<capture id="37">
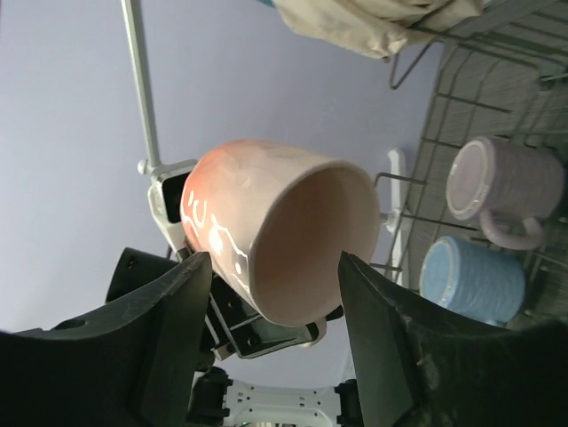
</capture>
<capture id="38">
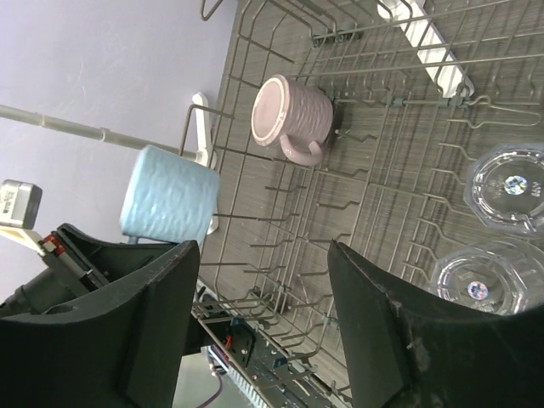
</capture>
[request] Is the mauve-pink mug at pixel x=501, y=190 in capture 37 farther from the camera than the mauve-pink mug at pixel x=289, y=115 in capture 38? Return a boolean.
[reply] False
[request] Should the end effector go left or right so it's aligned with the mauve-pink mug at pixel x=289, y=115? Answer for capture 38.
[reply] right
